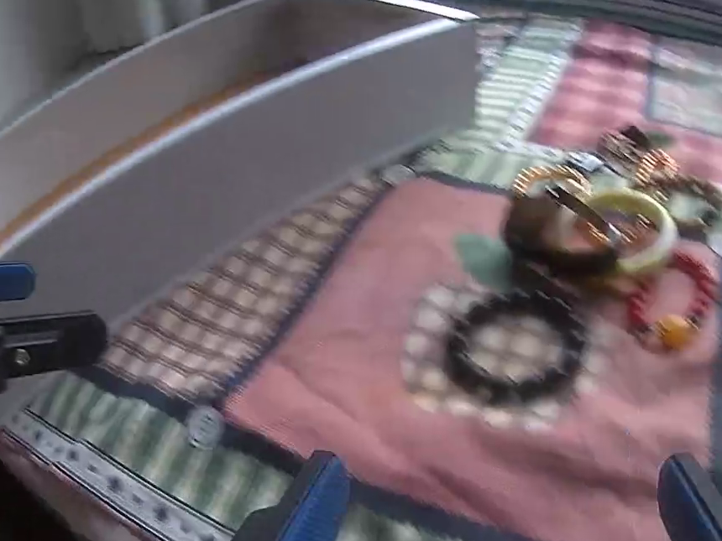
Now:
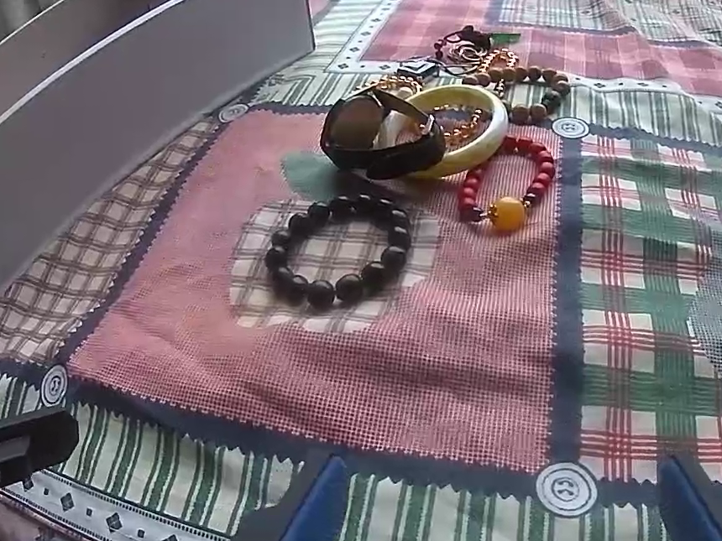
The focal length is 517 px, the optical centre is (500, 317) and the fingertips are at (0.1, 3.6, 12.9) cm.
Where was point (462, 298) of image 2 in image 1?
[631, 410]
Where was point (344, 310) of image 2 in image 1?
[521, 406]
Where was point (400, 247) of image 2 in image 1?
[576, 351]
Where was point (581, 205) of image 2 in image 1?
out of view
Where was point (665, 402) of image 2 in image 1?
out of view
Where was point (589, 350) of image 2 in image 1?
out of view
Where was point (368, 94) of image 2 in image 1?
[546, 188]
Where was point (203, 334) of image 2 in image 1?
[377, 407]
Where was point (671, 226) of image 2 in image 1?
out of view
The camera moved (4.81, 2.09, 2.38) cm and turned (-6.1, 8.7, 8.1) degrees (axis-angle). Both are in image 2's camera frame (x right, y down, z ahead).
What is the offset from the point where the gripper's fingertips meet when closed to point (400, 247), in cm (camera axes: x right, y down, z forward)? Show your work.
In image 1: (576, 351)
Lens distortion: small
Without the rotation = (576, 351) rotated by (6.1, -8.7, -8.1) degrees = (497, 290)
Disparity in x = 497 - 400 = 97 px
Pixels from centre = 497 - 500 = -3 px
Depth = (focal length * move right - pixels from centre * move ahead) / disparity = (517 * 4.81 - (-3) * 2.38) / 97 = (2486.77 - (-7.14)) / 97 = 2493.91 / 97 = 25.7 cm
Right of the camera ~ -5.1 cm
Down from the camera ~ -3.6 cm
Offset = (right, down, depth) - fingertips = (-5.1, -3.6, 25.7) - (0.1, 3.6, 12.9) = (-5.2, -7.2, 12.8) cm
Between the fingers? no
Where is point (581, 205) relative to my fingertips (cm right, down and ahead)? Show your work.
In image 1: out of view, so can't triangulate
Depth by eye ~ 27.4 cm
Right of the camera ~ 4.4 cm
Down from the camera ~ -6.1 cm
Offset = (right, down, depth) - fingertips = (4.4, -6.1, 27.4) - (0.1, 3.6, 12.9) = (4.3, -9.7, 14.5) cm
Between the fingers? no
